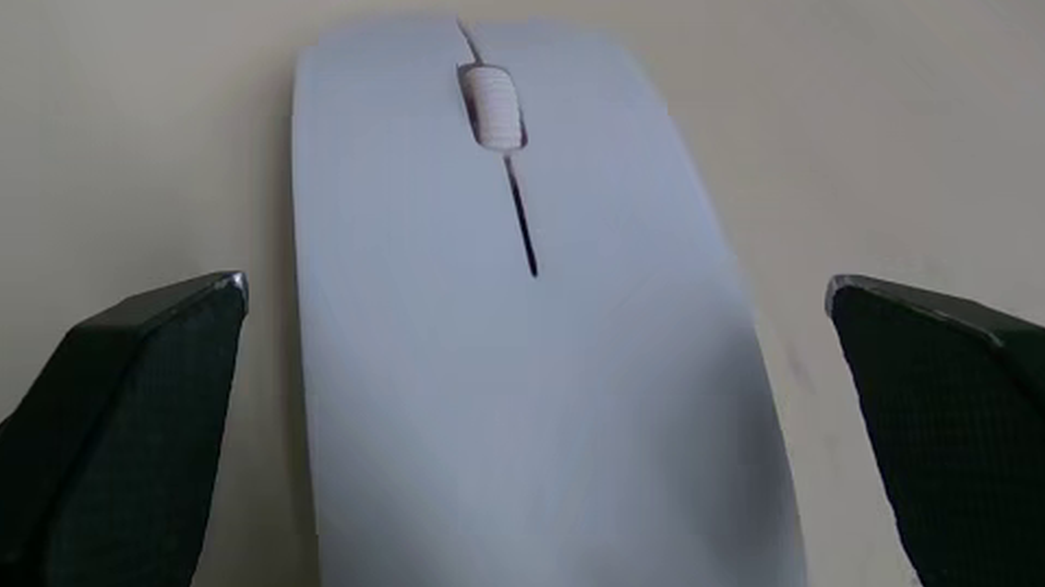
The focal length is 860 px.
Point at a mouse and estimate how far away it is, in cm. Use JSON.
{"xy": [561, 559], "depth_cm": 8.3}
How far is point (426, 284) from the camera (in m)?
0.103
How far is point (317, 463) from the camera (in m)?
0.090
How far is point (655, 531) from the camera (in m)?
0.085
